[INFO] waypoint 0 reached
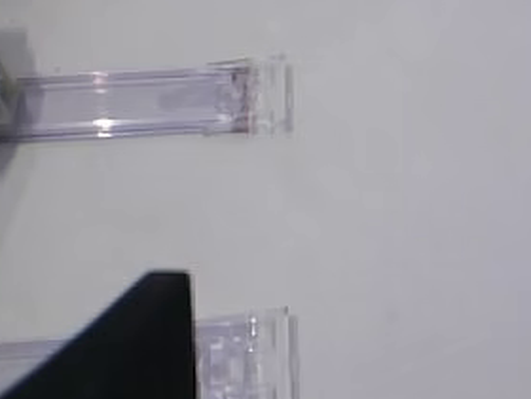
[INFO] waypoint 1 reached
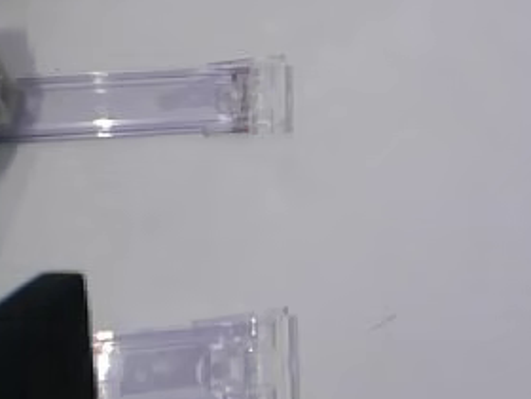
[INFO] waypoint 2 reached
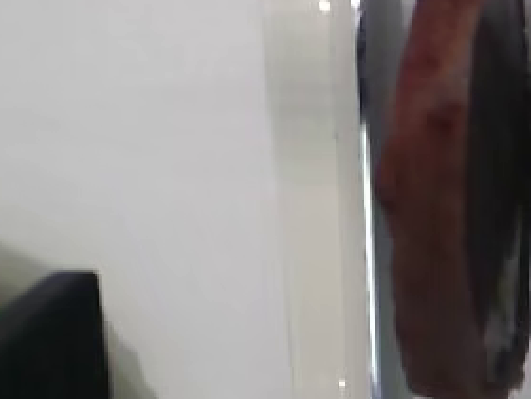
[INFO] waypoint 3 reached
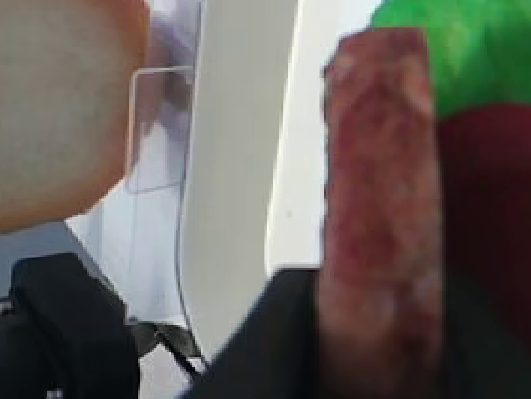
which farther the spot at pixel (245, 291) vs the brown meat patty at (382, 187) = the spot at pixel (245, 291)
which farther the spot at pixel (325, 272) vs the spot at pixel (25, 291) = the spot at pixel (25, 291)
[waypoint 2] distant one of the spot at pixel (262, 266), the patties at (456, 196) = the spot at pixel (262, 266)
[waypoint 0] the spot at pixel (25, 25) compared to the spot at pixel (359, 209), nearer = the spot at pixel (359, 209)
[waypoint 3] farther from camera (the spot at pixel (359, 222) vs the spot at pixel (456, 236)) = the spot at pixel (456, 236)
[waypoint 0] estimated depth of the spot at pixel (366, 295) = 35.5 cm
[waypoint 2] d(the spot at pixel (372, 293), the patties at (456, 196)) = 10.9 cm
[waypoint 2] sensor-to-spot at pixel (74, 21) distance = 23.8 cm
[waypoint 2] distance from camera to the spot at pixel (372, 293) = 24.2 cm
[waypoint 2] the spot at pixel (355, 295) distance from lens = 24.7 cm
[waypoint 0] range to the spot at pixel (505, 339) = 33.9 cm
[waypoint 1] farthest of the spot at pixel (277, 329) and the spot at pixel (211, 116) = the spot at pixel (211, 116)
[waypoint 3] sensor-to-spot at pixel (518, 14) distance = 15.1 cm
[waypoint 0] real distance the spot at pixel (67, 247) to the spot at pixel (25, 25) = 12.8 cm
